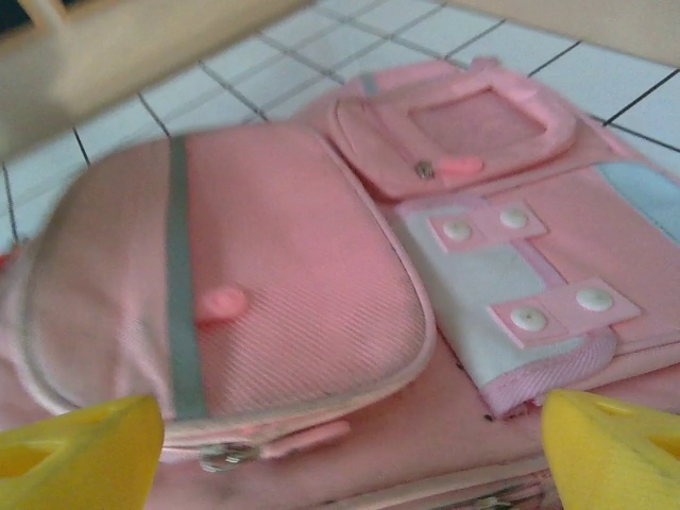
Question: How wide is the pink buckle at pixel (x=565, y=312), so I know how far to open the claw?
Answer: 24 mm

